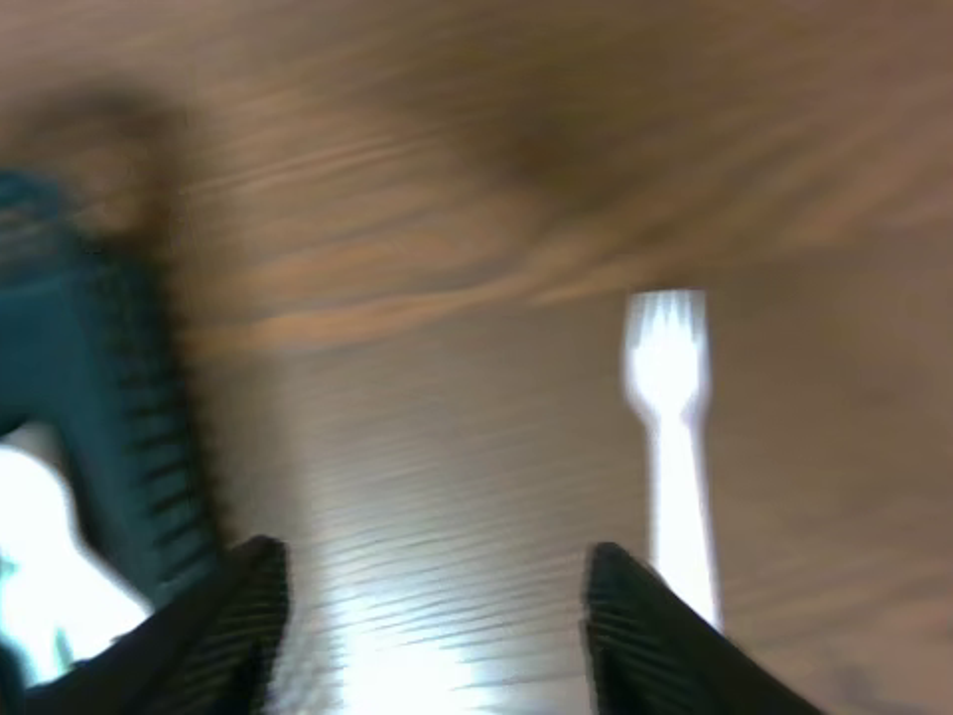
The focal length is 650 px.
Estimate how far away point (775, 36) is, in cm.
28.0
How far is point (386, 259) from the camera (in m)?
0.287
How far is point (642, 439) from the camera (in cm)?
28.0
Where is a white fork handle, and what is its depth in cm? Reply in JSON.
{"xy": [683, 565], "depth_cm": 27.8}
